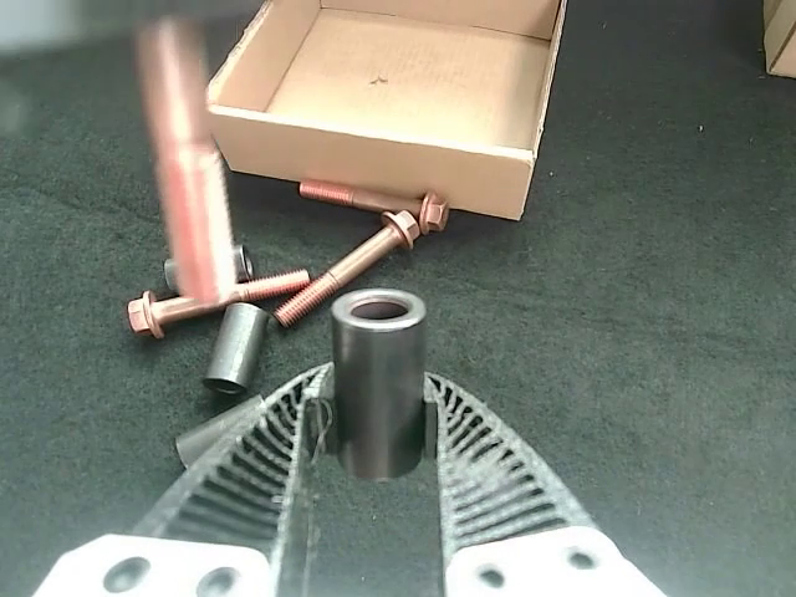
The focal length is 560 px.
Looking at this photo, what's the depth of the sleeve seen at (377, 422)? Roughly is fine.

12 cm

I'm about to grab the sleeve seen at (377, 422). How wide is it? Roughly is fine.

2 cm

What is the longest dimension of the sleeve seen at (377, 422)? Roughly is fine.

4 cm

